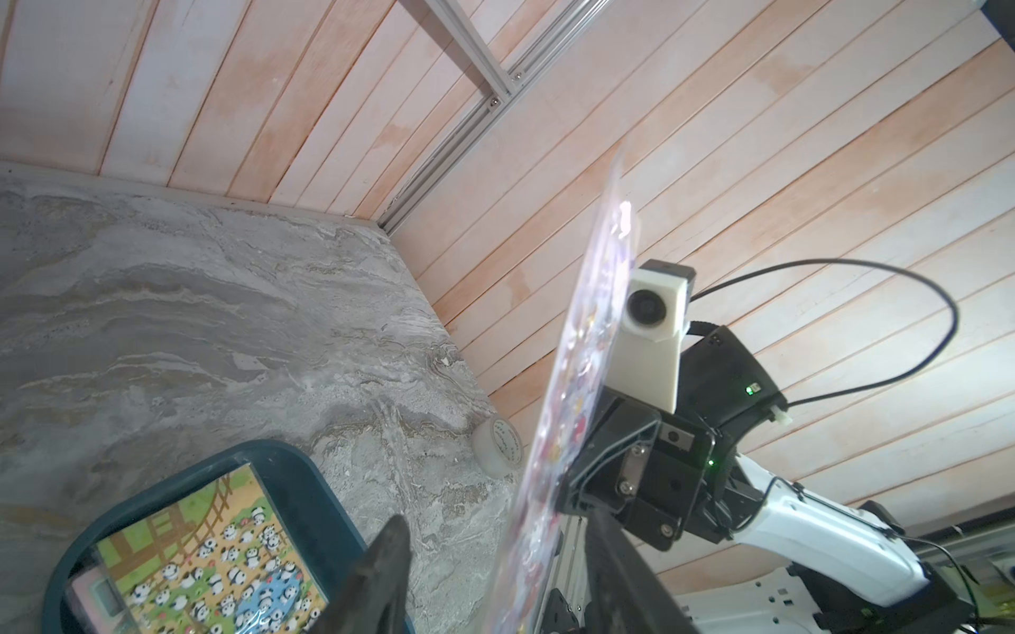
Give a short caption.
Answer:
Robot gripper holding a shiny flat item
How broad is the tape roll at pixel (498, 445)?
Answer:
0.092 meters.
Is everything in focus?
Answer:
No, the gripper fingers and the held item look blurry up close, while the background is clearer.
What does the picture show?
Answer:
A gripper holds a shiny, clear-edged flat item above a grey marbled table with a blue tray holding a panda-patterned item, while a white and black robot arm stands near a wood-plank wall.
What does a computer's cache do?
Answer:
Keeps often-used data quickly accessible
